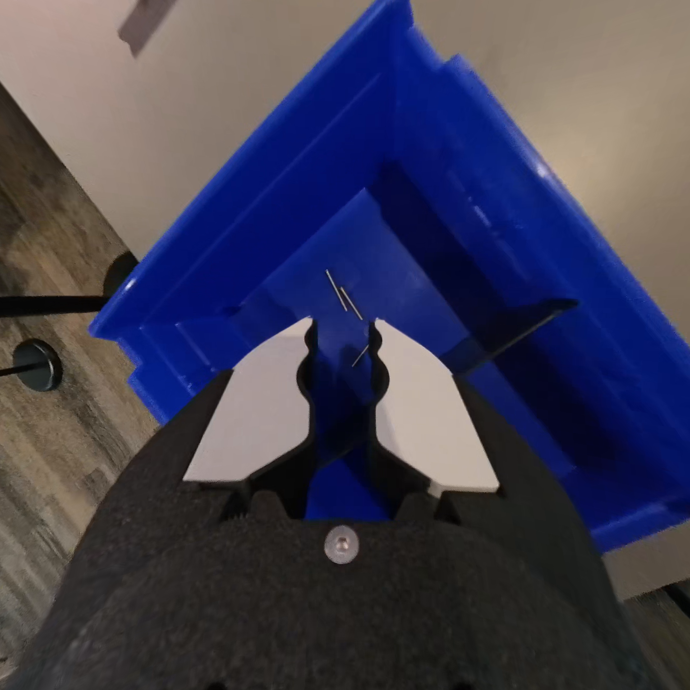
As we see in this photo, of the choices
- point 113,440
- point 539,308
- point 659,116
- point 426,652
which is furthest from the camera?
point 113,440

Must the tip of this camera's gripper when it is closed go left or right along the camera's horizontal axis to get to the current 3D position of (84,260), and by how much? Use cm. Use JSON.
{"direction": "left", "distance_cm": 102.7}

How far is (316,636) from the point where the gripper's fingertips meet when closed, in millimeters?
115

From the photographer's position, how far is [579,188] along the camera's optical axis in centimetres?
18.9

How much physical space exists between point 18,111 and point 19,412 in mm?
1279

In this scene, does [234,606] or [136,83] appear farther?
[136,83]

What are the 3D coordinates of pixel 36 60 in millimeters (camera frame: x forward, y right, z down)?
(249, -265, -244)

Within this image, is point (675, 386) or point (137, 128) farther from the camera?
point (137, 128)

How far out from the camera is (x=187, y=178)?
24.1 centimetres

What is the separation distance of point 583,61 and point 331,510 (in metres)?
0.339

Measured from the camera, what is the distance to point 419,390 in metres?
0.087

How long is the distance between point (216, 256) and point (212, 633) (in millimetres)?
172

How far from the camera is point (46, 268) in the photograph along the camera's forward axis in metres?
1.191

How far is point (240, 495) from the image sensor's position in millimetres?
62

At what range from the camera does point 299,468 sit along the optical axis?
2.80 inches

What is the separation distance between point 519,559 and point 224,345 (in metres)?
0.220

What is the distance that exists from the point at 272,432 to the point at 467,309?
0.183 m

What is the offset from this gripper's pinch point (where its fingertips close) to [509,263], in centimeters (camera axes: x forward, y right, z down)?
(2.1, 9.4, -3.6)

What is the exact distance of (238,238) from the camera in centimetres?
17.2

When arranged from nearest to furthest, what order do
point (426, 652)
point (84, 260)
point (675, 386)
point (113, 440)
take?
point (426, 652) → point (675, 386) → point (84, 260) → point (113, 440)

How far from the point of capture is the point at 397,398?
8.4cm

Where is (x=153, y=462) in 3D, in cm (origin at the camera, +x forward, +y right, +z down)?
(6.5, -4.3, 2.7)

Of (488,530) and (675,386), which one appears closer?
(488,530)

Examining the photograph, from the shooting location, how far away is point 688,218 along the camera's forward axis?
0.594 feet

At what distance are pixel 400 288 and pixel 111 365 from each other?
1.446 metres

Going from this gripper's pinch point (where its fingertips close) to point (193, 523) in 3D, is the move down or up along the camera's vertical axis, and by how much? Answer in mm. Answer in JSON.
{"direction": "down", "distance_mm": 44}

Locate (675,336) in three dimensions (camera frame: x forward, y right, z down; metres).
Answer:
(0.106, 0.121, -0.003)
